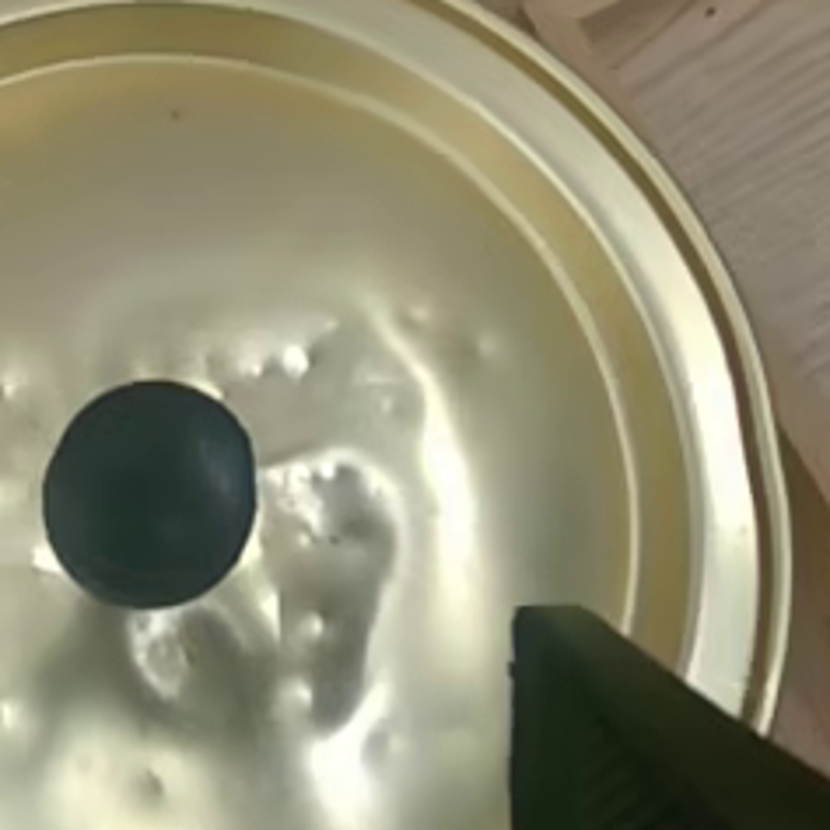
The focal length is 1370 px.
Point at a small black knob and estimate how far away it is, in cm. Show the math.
Position in the image: (148, 485)
Opposite edges: (148, 383), (148, 607)
Size in pixels = 607 - 383 = 224 px
Actual size ≈ 2.7 cm
Depth = focal length × actual size / size in pixels = 1370 × 2.7 / 224 = 16.5 cm
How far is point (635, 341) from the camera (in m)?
0.192
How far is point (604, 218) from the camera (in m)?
0.195
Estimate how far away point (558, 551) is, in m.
0.186
